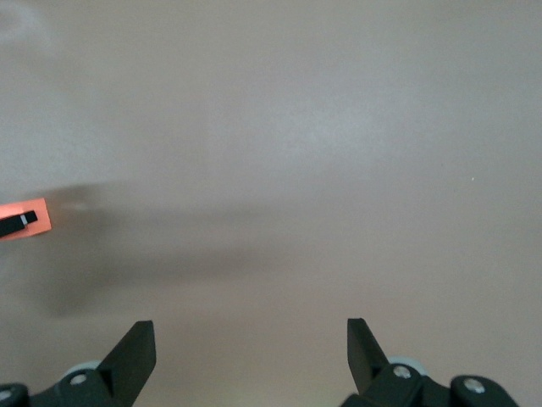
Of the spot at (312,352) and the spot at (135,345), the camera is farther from the spot at (312,352).
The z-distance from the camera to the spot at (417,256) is 0.64 m.
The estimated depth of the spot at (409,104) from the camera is 0.61 m.
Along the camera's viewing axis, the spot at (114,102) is 0.62 m out.
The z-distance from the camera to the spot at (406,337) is 0.67 m.
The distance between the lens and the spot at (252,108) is 0.62 m.
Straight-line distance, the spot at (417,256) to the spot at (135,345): 0.62 m.
